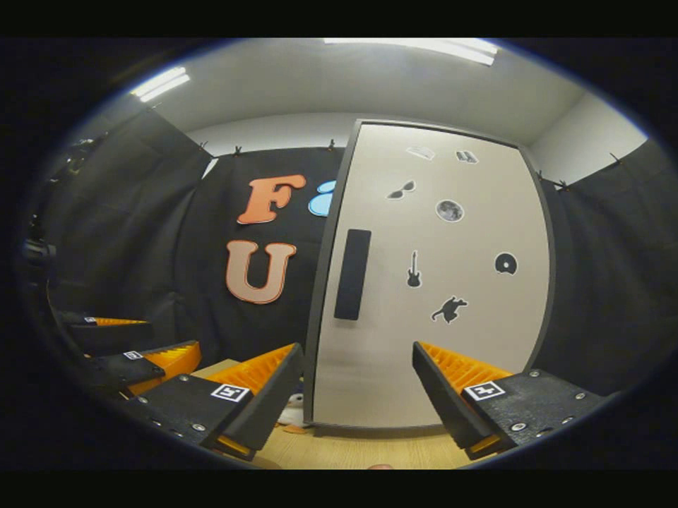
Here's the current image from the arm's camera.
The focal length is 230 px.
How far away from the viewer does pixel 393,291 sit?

0.296 meters

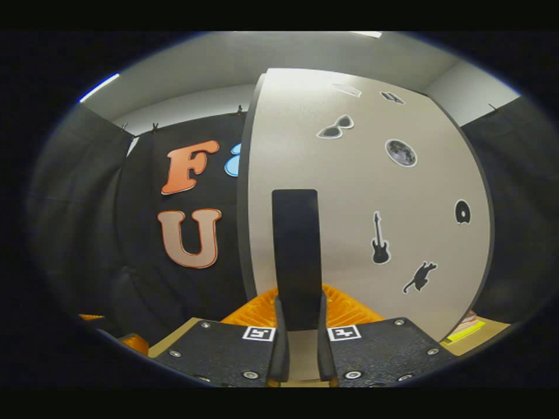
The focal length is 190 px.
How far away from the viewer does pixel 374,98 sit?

0.187 meters

